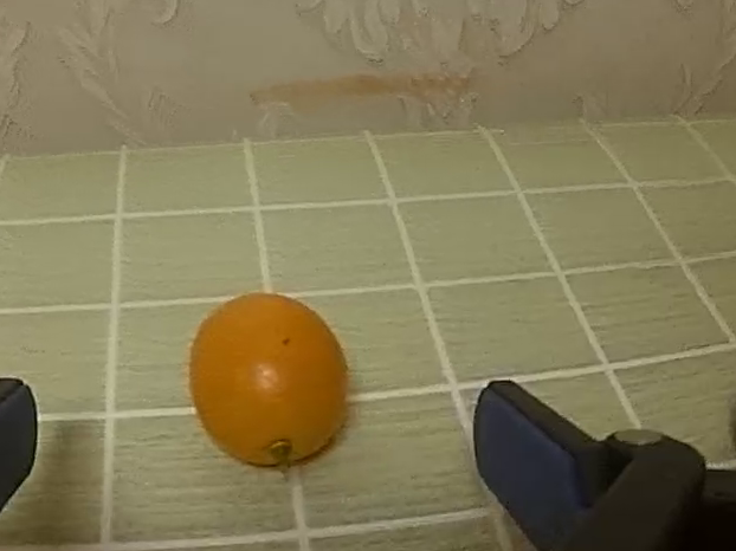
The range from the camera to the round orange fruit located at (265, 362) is 16 cm.
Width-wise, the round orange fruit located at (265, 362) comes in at 3 cm.
